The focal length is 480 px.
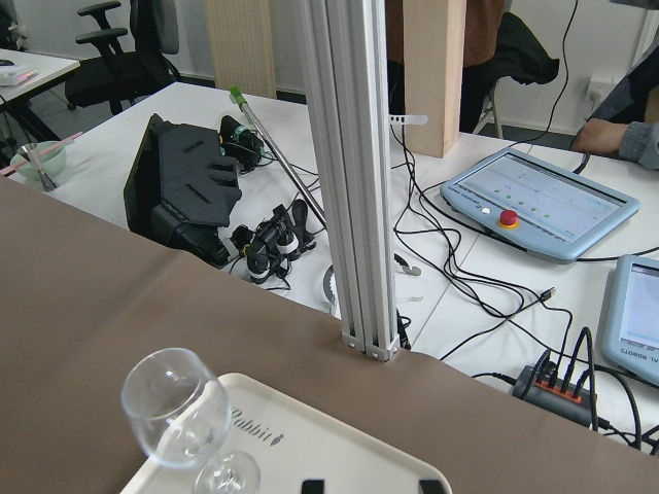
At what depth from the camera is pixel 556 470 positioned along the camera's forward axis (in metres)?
0.47

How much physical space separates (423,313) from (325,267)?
20.1 cm

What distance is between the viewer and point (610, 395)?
62.0 cm

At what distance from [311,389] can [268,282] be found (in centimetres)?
31.2

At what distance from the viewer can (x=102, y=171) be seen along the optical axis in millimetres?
1233

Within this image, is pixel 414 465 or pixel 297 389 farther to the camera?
pixel 297 389

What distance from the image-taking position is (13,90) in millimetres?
1800

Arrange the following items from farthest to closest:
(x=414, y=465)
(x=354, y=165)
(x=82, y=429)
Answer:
(x=82, y=429) > (x=414, y=465) > (x=354, y=165)

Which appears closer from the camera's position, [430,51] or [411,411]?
[411,411]

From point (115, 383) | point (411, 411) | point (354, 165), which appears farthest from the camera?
point (115, 383)

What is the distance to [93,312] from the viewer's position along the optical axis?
71.4cm

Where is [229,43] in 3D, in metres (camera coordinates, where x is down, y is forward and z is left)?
(-1.095, 2.581, 0.551)

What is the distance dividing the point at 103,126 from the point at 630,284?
4.656 ft

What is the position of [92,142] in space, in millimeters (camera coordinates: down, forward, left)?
(-297, 1370, 687)

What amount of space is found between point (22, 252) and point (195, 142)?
36.8 cm

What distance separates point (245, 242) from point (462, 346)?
1.419 feet

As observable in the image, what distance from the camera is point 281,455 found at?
1.684 feet

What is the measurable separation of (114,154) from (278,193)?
541mm

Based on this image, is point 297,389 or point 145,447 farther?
point 297,389

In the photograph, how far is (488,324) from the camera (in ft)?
2.40

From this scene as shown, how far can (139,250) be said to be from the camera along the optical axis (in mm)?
807

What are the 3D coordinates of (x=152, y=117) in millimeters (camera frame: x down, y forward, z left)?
(-293, 1091, 408)

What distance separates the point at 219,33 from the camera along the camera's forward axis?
256.0cm
